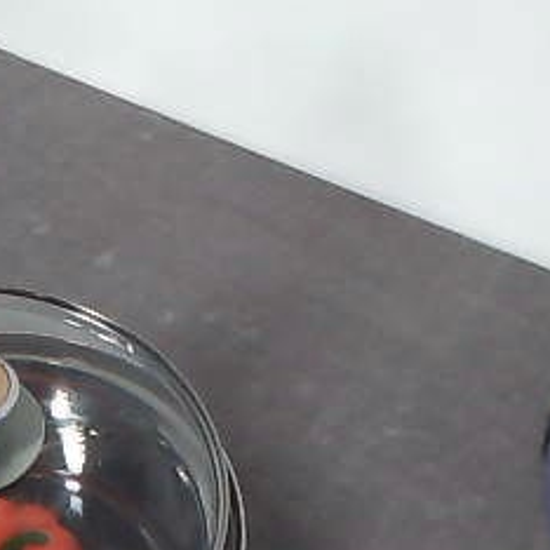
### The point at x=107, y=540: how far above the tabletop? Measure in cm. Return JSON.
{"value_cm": 3.5}

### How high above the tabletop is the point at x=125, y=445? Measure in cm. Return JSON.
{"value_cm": 9.1}

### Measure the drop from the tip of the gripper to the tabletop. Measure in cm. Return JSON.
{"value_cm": 43.2}

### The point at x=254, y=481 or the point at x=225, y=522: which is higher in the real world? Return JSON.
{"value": "point at x=225, y=522"}

